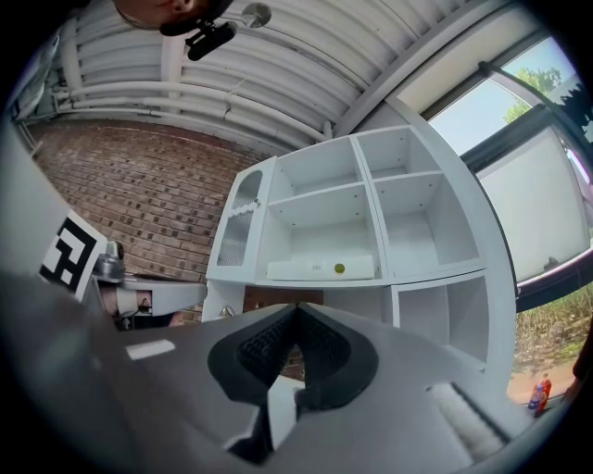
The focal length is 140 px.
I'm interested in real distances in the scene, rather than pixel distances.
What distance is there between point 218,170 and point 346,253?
1124 millimetres

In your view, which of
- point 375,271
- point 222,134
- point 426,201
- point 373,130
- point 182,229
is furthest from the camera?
point 222,134

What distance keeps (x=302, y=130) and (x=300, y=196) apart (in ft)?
2.977

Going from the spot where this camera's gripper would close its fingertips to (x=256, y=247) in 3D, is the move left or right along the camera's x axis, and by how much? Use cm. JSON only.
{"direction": "left", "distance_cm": 14.2}

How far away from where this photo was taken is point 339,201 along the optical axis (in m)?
0.510

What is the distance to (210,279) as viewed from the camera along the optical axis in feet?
1.730

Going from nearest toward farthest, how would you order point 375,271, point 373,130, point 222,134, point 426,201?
point 375,271
point 426,201
point 373,130
point 222,134

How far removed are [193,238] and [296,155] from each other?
78.7 cm

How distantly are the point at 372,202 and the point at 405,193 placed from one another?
0.181 m

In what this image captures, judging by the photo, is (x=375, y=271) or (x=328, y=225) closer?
(x=375, y=271)

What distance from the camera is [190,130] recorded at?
0.955 meters

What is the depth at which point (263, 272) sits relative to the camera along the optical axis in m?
0.484

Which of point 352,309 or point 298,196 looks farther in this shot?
point 352,309

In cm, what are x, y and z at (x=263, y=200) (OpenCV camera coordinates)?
(-14.6, -14.4, 56.5)

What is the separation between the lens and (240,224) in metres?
0.575

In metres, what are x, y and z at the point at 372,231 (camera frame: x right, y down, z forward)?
(0.236, -0.009, 0.419)

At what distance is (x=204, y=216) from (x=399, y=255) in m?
1.122

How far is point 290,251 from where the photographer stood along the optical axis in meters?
0.702

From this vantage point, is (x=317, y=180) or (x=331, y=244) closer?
(x=331, y=244)

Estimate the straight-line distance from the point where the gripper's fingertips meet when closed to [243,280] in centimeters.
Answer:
40.0

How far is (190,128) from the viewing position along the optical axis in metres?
0.940

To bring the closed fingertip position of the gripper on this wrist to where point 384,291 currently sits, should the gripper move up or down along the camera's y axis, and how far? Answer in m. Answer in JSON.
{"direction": "down", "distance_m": 0.125}

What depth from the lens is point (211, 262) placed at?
0.558m

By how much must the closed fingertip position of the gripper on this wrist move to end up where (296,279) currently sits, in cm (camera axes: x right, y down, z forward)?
(-0.1, 7.6, 28.6)

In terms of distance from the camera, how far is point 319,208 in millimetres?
563

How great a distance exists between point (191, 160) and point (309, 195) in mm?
1099

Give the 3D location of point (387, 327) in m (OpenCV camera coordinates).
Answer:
(0.051, 0.053, 0.064)
